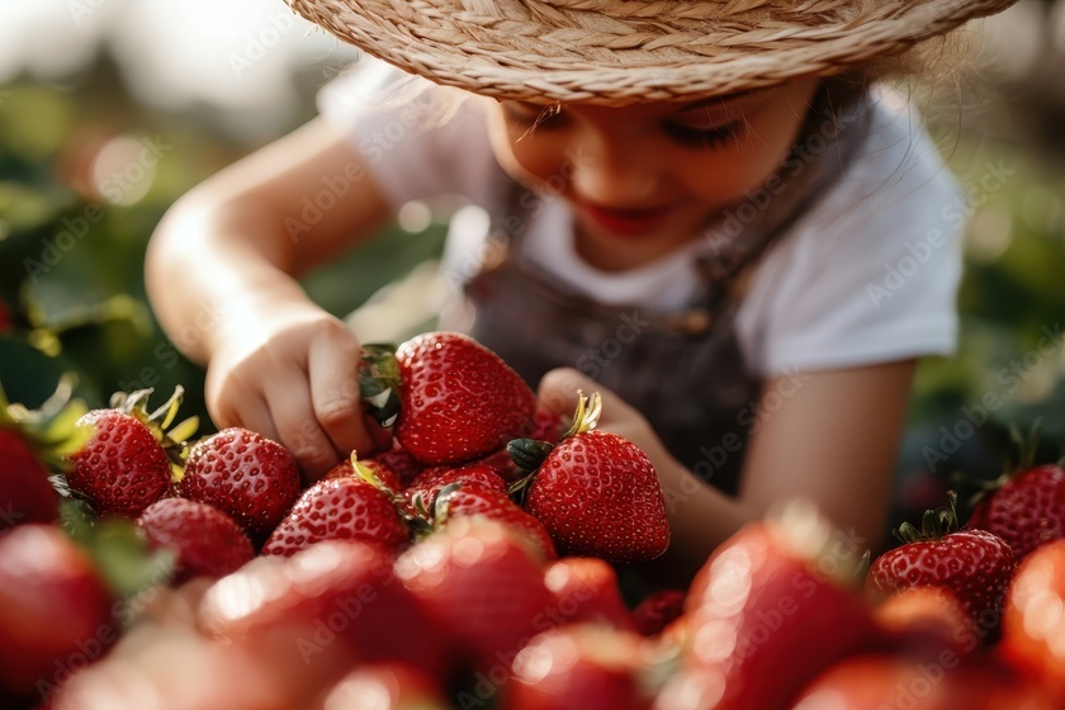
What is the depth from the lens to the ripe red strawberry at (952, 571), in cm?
35.1
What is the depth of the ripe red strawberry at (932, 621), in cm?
30.4
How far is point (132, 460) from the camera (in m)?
0.368
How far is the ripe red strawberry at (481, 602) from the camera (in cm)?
30.9
